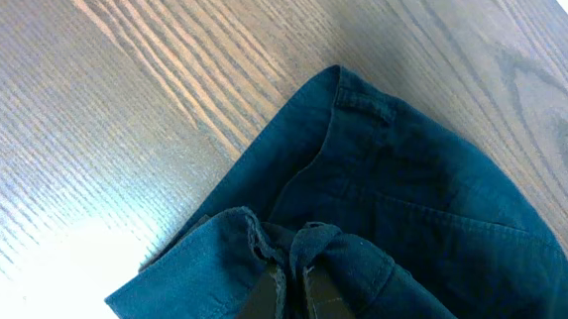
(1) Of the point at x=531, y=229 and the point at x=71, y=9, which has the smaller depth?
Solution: the point at x=71, y=9
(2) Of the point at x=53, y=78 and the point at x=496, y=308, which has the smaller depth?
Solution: the point at x=53, y=78
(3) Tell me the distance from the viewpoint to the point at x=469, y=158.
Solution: about 26.6 cm
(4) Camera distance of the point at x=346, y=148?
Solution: about 25.1 cm
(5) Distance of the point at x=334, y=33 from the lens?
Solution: about 26.3 cm
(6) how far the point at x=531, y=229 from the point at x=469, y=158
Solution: about 8.6 cm
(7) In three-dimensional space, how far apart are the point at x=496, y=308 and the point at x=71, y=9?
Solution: about 39.4 cm
